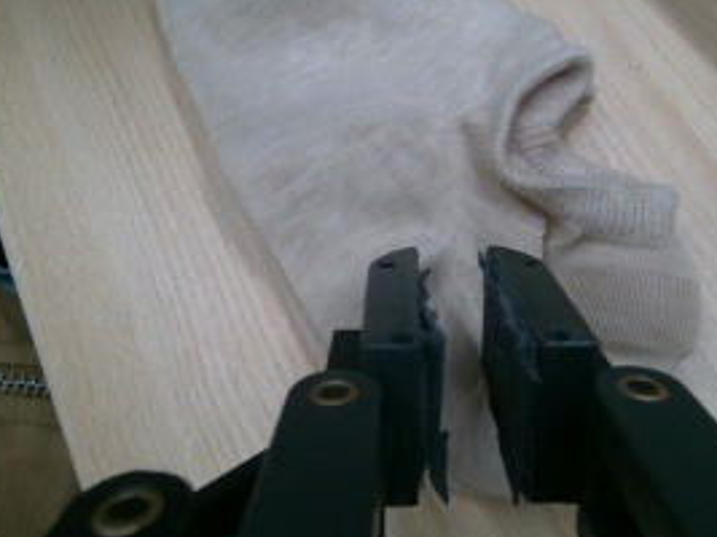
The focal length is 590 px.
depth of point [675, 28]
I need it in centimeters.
14.2 centimeters

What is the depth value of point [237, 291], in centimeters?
13.8 centimeters

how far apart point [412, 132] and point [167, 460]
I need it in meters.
0.089 meters

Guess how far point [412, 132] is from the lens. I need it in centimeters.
13.4 centimeters

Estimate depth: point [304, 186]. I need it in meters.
0.137 meters

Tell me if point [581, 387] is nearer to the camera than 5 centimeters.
No

